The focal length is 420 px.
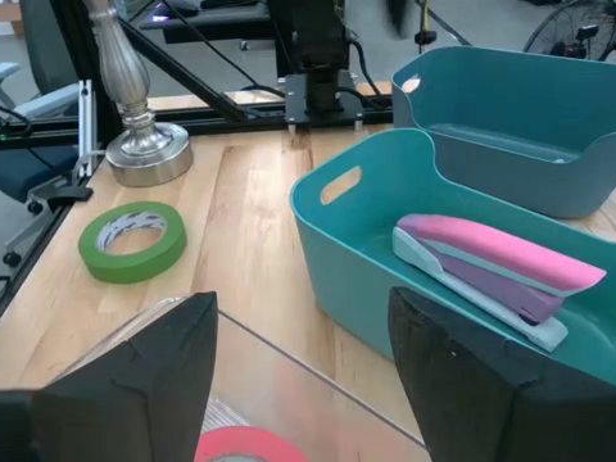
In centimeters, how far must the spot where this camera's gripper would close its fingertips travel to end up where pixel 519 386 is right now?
5.6

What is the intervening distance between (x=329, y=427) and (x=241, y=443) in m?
0.071

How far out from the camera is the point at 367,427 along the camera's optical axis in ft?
1.032

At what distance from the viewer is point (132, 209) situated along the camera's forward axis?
495 millimetres

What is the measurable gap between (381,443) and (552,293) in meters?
0.172

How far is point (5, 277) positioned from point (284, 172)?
1.214 feet

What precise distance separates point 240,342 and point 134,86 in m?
0.372

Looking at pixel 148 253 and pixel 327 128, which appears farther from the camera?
pixel 327 128

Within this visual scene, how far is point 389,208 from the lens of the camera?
45.6 cm

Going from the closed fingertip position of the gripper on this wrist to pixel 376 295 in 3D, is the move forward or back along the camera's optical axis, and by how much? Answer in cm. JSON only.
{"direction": "forward", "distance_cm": 18.9}

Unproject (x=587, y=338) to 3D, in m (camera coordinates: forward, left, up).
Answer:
(0.368, -0.232, -0.090)

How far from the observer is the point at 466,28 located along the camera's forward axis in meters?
3.780

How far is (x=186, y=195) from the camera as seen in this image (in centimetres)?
55.4

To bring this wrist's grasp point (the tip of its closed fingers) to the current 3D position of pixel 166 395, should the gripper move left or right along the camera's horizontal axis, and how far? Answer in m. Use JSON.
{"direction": "left", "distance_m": 0.022}

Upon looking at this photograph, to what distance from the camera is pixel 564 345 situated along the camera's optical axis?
0.364 metres

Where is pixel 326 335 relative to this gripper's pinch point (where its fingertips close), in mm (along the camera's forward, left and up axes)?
(269, -16, -75)

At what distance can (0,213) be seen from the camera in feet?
6.503

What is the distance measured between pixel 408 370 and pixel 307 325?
0.299m

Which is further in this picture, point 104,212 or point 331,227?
point 104,212

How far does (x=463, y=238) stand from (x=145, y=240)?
347 millimetres

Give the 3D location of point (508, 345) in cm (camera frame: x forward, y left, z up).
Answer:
(7.6, -3.5, -2.0)

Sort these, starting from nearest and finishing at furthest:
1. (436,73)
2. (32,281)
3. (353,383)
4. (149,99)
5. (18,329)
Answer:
(353,383) → (18,329) → (32,281) → (436,73) → (149,99)

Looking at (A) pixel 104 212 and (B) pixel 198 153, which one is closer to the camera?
(A) pixel 104 212

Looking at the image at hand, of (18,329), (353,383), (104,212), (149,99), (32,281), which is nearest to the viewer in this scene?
(353,383)

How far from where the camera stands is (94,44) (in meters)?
0.575

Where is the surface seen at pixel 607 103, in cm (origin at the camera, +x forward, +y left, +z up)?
(53.9, -36.1, 15.5)

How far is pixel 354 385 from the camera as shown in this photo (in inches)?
13.42
